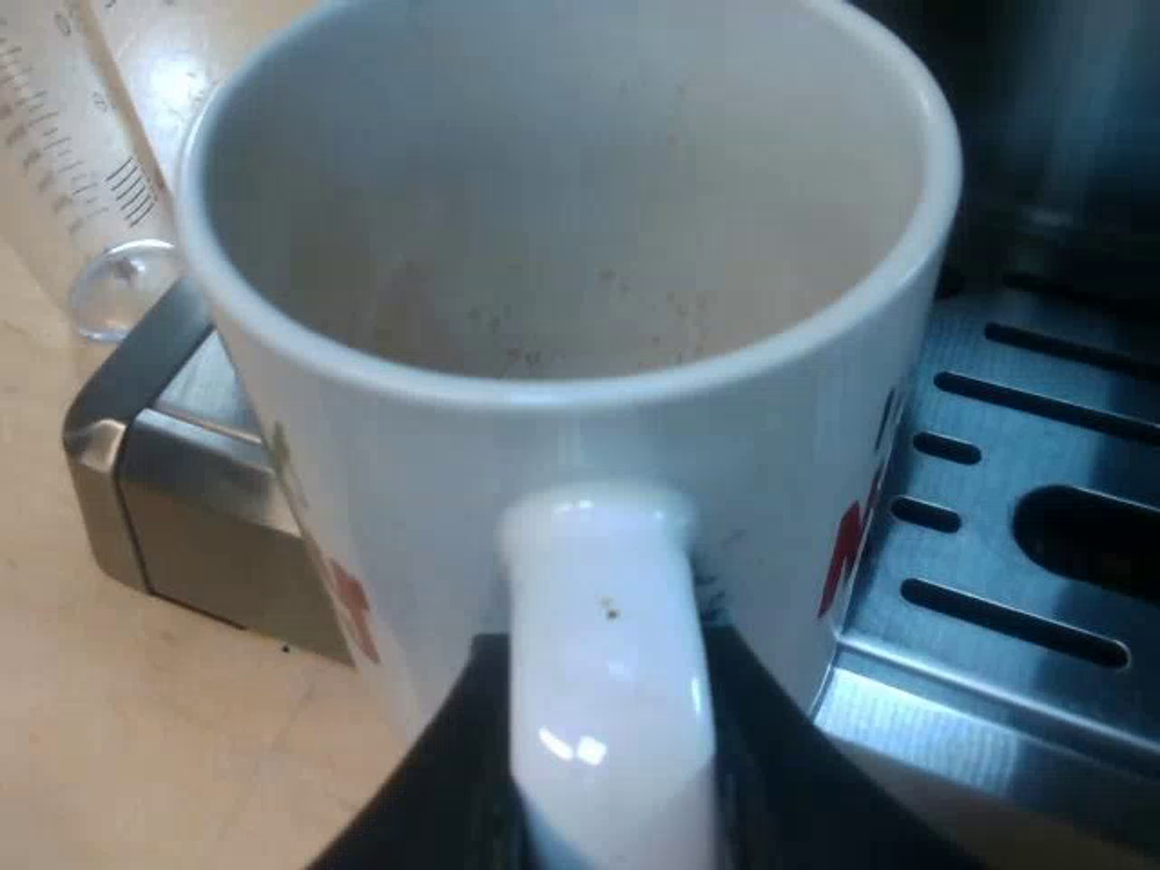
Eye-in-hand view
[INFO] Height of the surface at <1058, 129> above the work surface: 8 centimetres.
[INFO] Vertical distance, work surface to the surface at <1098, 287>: 6 centimetres.
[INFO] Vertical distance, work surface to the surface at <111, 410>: 5 centimetres.
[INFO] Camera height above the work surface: 23 centimetres.
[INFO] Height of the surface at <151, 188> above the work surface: 4 centimetres.
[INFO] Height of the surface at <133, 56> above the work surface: 0 centimetres.
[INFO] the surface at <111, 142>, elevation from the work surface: 6 centimetres.
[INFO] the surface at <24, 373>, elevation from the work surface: 0 centimetres.
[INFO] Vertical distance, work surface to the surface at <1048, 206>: 6 centimetres.
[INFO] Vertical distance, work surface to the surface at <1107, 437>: 6 centimetres.
